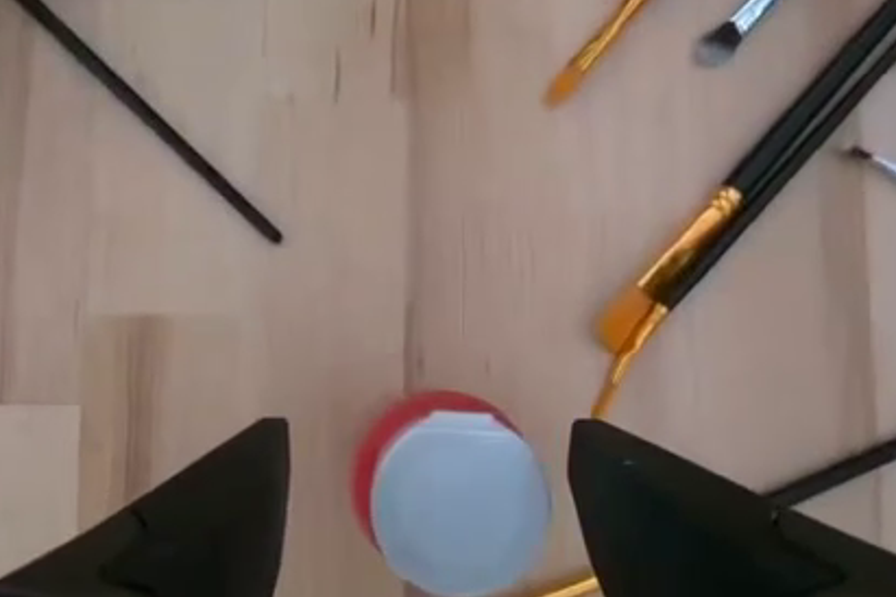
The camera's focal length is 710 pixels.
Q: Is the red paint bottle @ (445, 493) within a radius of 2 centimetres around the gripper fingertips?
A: Yes.
